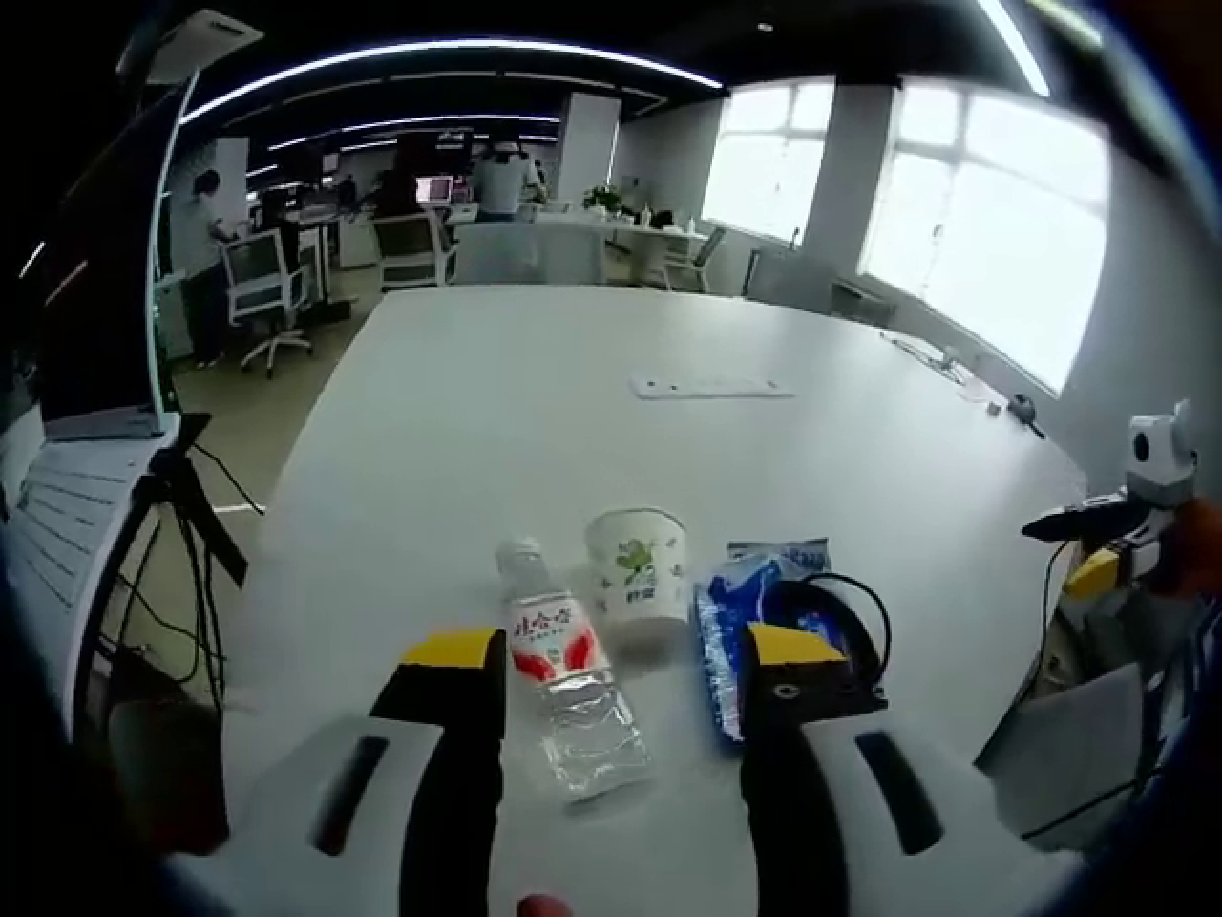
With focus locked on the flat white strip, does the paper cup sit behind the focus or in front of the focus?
In front of the focus
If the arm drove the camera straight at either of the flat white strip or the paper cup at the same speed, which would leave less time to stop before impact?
The paper cup
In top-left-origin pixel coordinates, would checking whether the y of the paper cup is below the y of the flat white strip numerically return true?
No
